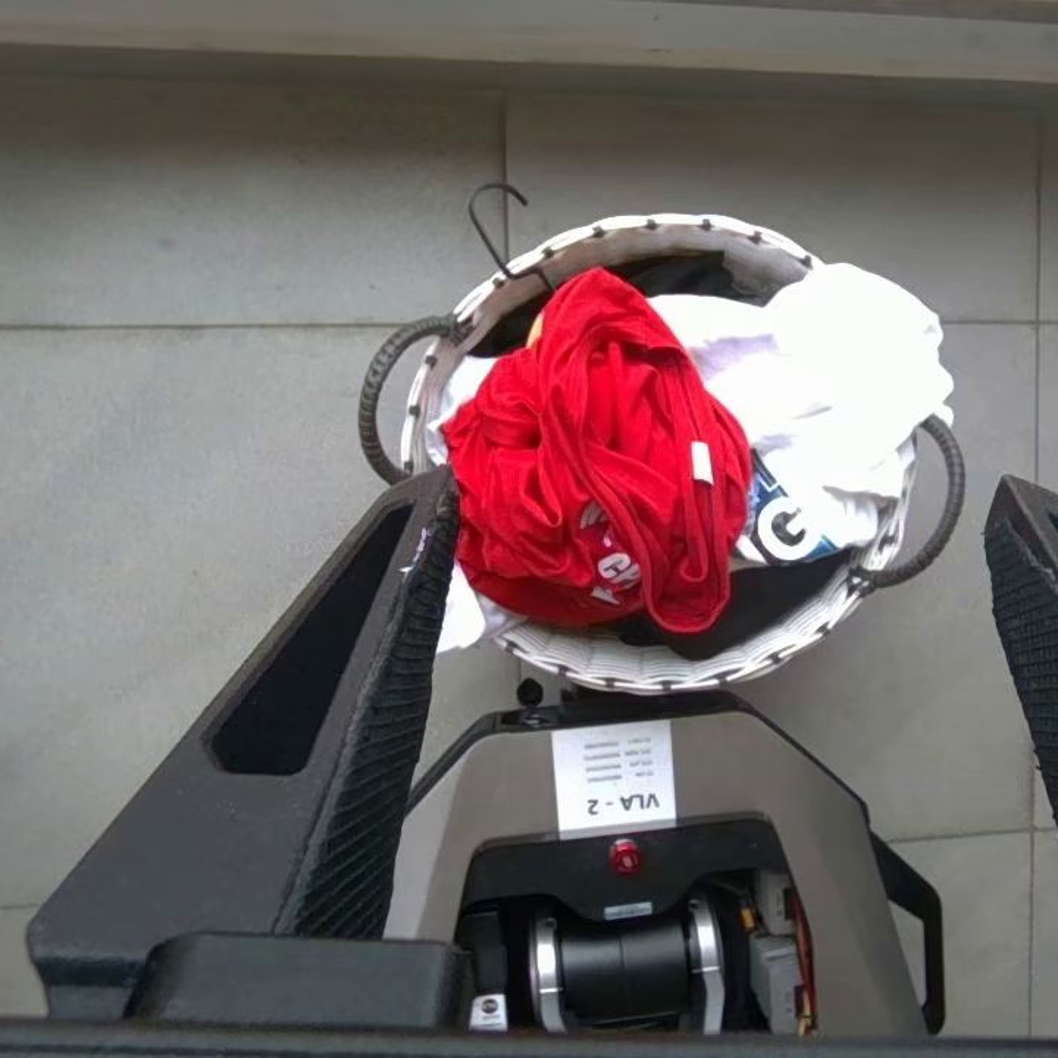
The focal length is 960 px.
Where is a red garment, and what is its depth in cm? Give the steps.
Position in the image: (597, 538)
Opposite edges: (448, 438), (748, 458)
Apparent span = √((748 − 448)² + (458 − 438)²) = 301 px
True span ≈ 21.4 cm
Distance = focal length × true span / apparent span = 960 × 21.4 / 301 = 68.3 cm
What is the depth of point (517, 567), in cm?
64.7
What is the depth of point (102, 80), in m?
0.975
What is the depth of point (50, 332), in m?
0.993
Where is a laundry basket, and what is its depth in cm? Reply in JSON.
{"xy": [584, 656], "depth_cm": 76.5}
